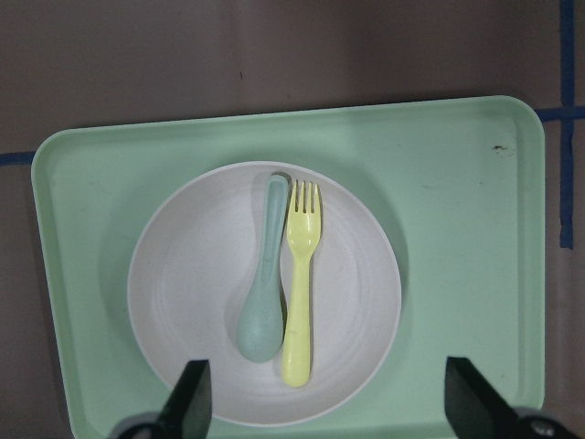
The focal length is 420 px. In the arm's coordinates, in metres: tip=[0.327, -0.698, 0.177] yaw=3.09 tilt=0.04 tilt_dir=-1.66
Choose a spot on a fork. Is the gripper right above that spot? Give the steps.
Fork: pixel (303, 221)
Going straight down, the gripper lands at: (312, 283)
Offset right in the image ≈ -0.004 m
Offset up in the image ≈ 0.048 m
Image right, in the arm's axes = (cos(yaw), sin(yaw)) = (cos(3.09), sin(3.09)) = (-0.999, 0.052)
Image up, in the arm's axes = (-sin(yaw), cos(yaw)) = (-0.052, -0.999)
Move = offset right · image right + offset up · image up = -0.004 · (-0.999, 0.052) + 0.048 · (-0.052, -0.999) = (0.002, -0.048) m
New position = tip + move = (0.327, -0.698) + (0.002, -0.048) = (0.329, -0.746) m
Distance to move = √(0.002² + (-0.048)²) = 0.048 m
Lined up (within 0.02 m)? 0.048 ≥ 0.02, so no
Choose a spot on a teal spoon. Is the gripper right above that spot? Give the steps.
Teal spoon: pixel (260, 324)
Going straight down, the gripper lands at: (312, 283)
Offset right in the image ≈ -0.040 m
Offset up in the image ≈ -0.030 m
Image right, in the arm's axes = (cos(yaw), sin(yaw)) = (cos(3.09), sin(3.09)) = (-0.999, 0.052)
Image up, in the arm's axes = (-sin(yaw), cos(yaw)) = (-0.052, -0.999)
Move = offset right · image right + offset up · image up = -0.040 · (-0.999, 0.052) + (-0.030) · (-0.052, -0.999) = (0.042, 0.028) m
New position = tip + move = (0.327, -0.698) + (0.042, 0.028) = (0.369, -0.670) m
Distance to move = √(0.042² + 0.028²) = 0.050 m
Lined up (within 0.02 m)? 0.050 ≥ 0.02, so no
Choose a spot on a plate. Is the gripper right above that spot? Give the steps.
Plate: pixel (197, 247)
Going straight down, the gripper lands at: (312, 283)
Offset right in the image ≈ -0.086 m
Offset up in the image ≈ 0.030 m
Image right, in the arm's axes = (cos(yaw), sin(yaw)) = (cos(3.09), sin(3.09)) = (-0.999, 0.052)
Image up, in the arm's axes = (-sin(yaw), cos(yaw)) = (-0.052, -0.999)
Move = offset right · image right + offset up · image up = -0.086 · (-0.999, 0.052) + 0.030 · (-0.052, -0.999) = (0.084, -0.034) m
New position = tip + move = (0.327, -0.698) + (0.084, -0.034) = (0.411, -0.732) m
Distance to move = √(0.084² + (-0.034)²) = 0.091 m
Lined up (within 0.02 m)? 0.091 ≥ 0.02, so no
